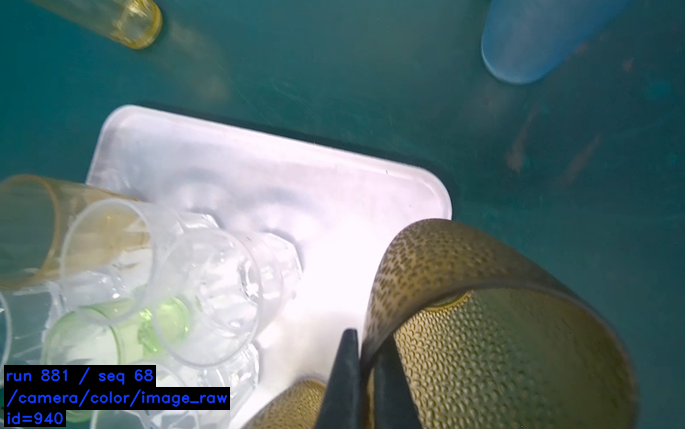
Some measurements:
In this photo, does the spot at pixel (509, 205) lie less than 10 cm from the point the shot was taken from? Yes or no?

no

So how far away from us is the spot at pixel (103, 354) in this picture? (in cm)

25.6 cm

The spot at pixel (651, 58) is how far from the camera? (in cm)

21.6 cm

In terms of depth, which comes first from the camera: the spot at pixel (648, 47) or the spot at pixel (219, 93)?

the spot at pixel (648, 47)

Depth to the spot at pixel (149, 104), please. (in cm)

33.4 cm

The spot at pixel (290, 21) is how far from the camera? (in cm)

29.3 cm

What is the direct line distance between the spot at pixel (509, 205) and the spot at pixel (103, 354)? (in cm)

35.1 cm

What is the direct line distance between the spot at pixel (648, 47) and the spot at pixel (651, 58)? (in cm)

0.9 cm

